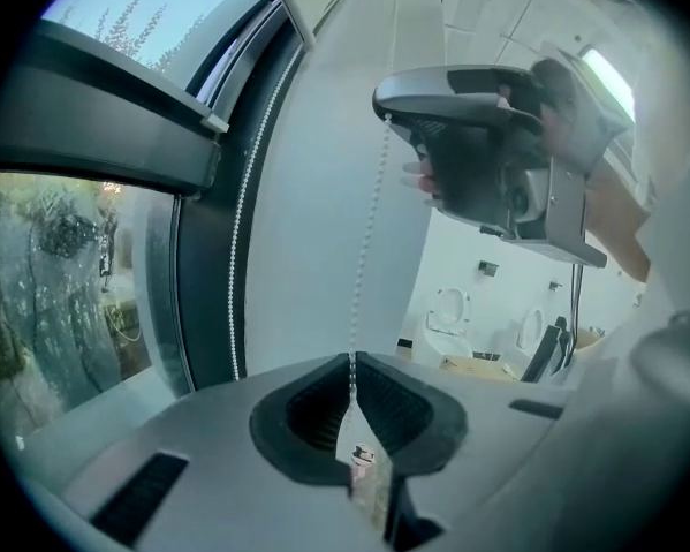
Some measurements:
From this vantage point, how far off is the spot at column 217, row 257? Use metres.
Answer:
0.208 m
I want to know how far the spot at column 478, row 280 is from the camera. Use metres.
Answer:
1.441 m
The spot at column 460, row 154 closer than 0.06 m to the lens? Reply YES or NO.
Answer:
NO
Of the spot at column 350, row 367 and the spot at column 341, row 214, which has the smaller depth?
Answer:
The spot at column 350, row 367
